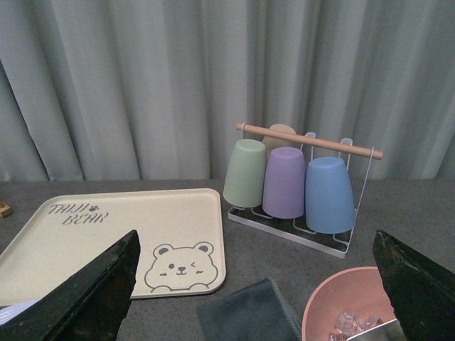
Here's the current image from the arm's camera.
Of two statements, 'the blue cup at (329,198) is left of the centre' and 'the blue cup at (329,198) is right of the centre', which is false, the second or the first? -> the first
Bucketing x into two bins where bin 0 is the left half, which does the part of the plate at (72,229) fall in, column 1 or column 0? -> column 0
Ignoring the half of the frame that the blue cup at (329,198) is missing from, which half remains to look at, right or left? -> right
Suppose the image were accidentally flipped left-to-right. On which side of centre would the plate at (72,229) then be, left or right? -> right
